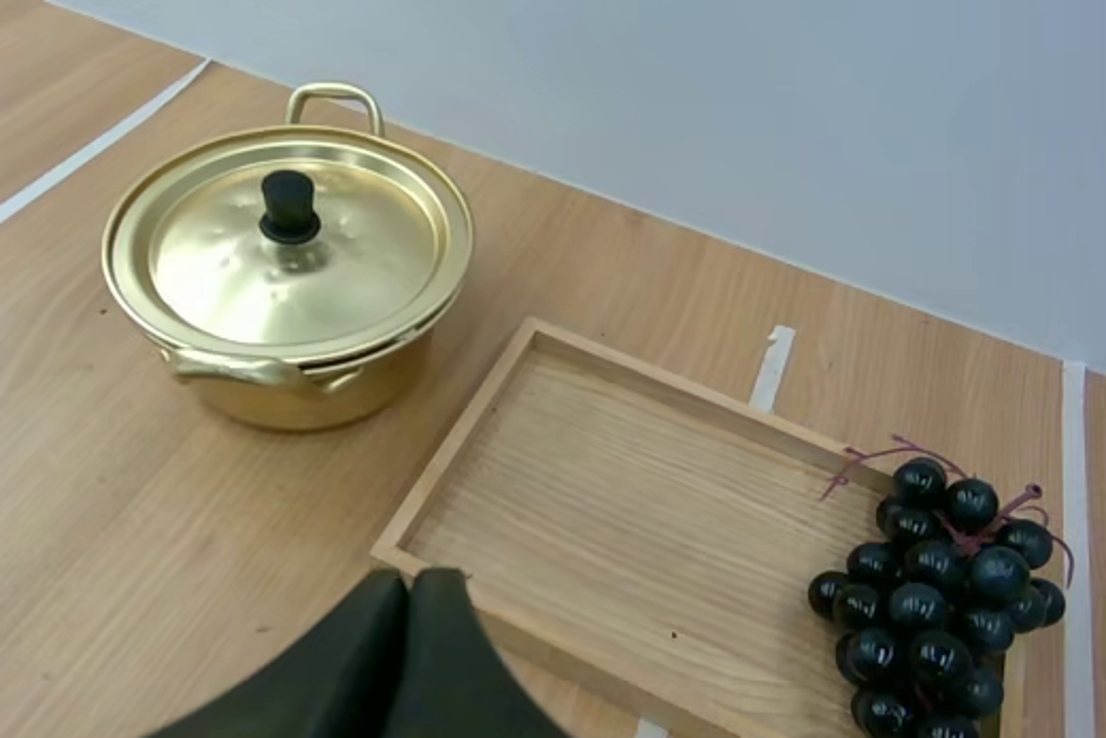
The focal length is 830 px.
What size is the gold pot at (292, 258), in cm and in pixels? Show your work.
Physical size ≈ 16.7 cm
Edges: (208, 142), (400, 392)
Size in the image = √((400 - 208)² + (392 - 142)²) = 315 px
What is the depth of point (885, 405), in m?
0.455
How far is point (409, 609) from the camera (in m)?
0.106
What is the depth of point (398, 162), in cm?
43.5
